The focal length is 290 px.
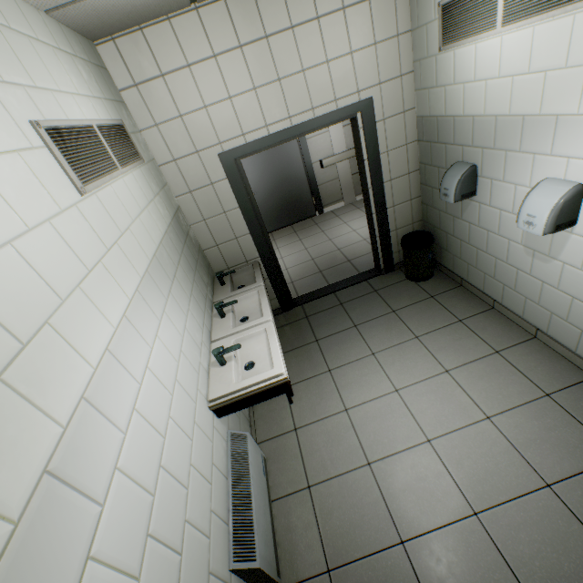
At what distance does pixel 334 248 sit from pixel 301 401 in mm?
3135

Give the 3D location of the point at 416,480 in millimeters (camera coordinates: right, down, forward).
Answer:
(900, 1358, 2094)

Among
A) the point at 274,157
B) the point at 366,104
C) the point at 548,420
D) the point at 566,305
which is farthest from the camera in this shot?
the point at 274,157

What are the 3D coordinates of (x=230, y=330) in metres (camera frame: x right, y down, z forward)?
(-0.53, 0.34, 2.54)

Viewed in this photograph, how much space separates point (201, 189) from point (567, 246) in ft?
10.7

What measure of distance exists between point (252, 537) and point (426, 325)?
253 cm

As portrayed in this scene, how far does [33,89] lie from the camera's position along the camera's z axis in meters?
1.38

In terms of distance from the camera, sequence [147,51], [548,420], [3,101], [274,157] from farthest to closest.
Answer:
[274,157] > [147,51] > [548,420] > [3,101]

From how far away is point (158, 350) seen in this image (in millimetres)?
1612

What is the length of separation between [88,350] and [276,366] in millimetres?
1181

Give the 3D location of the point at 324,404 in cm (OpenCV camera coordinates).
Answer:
(32, 109, 281)

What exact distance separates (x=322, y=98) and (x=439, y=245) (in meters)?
2.22

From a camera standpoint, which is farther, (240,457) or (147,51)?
(147,51)

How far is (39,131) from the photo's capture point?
4.21ft

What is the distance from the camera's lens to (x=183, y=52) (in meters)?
2.59

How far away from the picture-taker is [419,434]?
2334 mm

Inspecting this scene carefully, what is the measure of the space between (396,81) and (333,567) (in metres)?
4.20

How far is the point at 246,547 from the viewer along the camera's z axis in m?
1.60

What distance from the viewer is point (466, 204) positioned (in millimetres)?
2973

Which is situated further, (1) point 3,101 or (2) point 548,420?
(2) point 548,420

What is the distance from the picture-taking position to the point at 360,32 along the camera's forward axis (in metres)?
2.77

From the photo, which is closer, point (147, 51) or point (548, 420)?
point (548, 420)

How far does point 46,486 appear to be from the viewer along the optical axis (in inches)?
30.6
